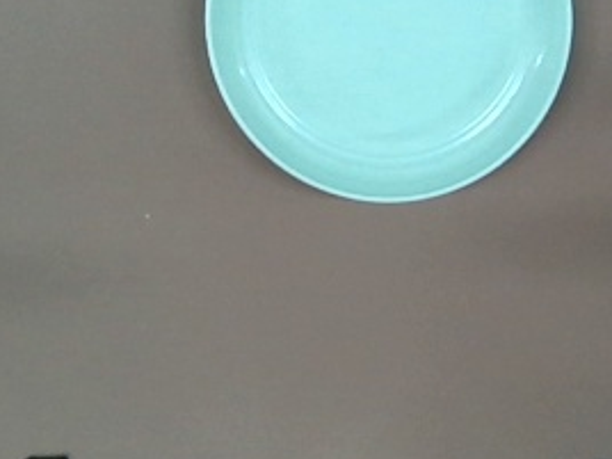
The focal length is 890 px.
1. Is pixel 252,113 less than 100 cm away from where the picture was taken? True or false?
true
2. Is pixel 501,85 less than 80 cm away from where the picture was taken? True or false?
true
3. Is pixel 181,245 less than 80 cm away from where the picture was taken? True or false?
true
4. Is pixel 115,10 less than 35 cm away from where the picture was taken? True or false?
false
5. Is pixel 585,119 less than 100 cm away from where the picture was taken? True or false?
true
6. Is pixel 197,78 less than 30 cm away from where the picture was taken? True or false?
false
